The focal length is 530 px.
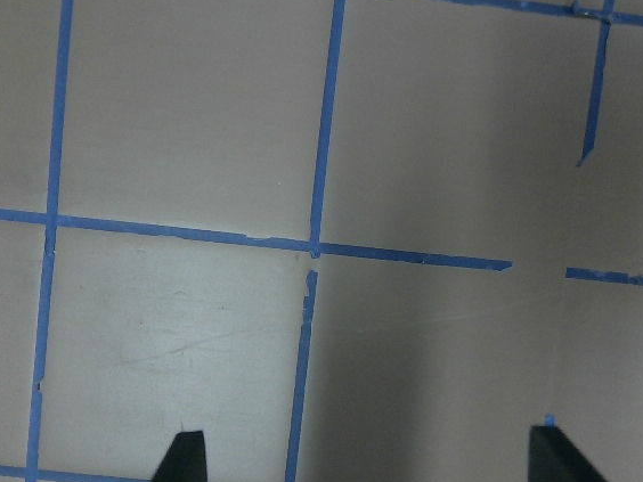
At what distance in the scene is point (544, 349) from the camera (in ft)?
1.63

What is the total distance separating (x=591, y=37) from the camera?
48.7 cm

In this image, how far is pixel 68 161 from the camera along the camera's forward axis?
0.48 metres

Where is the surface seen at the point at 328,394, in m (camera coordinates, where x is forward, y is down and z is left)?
(0.495, 0.145, -0.007)

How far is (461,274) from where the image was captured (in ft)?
1.62

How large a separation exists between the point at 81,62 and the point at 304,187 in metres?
0.23

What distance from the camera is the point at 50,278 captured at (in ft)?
1.59

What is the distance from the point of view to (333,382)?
1.624 feet

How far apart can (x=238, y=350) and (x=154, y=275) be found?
10.4 cm

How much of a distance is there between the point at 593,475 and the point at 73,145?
483 mm

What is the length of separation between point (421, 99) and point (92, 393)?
40.8 cm

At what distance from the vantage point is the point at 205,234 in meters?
0.49

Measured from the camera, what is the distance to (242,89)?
48.2cm

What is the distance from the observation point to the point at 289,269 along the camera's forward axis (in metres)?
0.49

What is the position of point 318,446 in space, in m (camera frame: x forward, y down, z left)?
(0.497, 0.194, 0.003)

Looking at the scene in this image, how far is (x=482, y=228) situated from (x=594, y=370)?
0.17 meters

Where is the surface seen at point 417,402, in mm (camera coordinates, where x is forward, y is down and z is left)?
(497, 153, -91)

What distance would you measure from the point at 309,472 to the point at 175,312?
0.20 m
